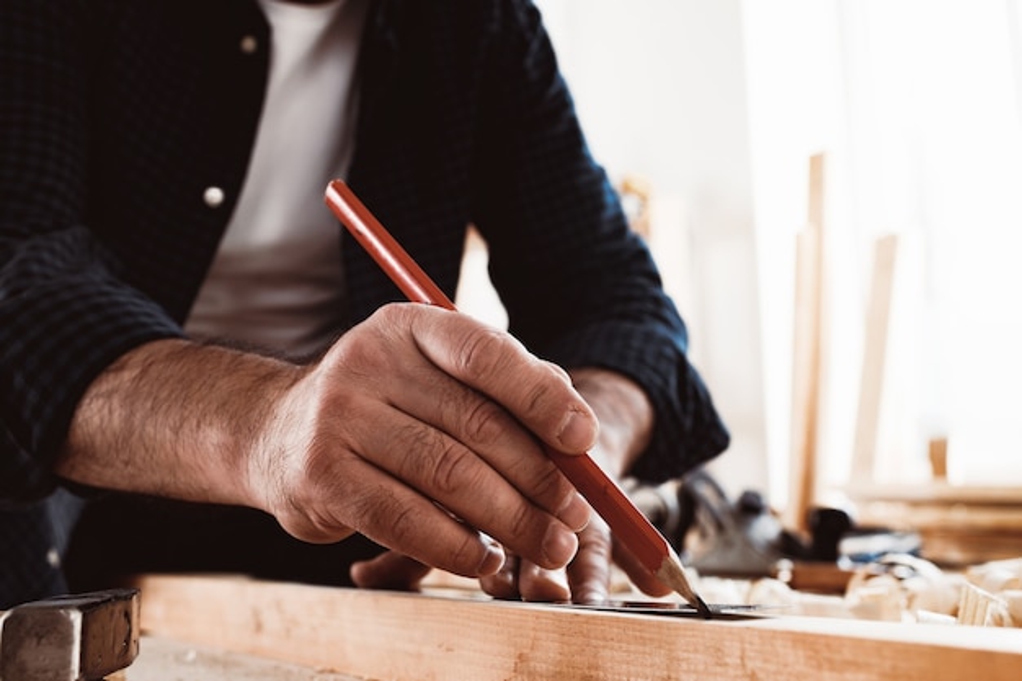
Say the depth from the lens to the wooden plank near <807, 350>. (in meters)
1.6
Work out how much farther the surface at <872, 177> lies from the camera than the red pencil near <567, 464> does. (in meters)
1.4
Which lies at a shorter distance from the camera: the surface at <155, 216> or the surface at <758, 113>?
surface at <155, 216>
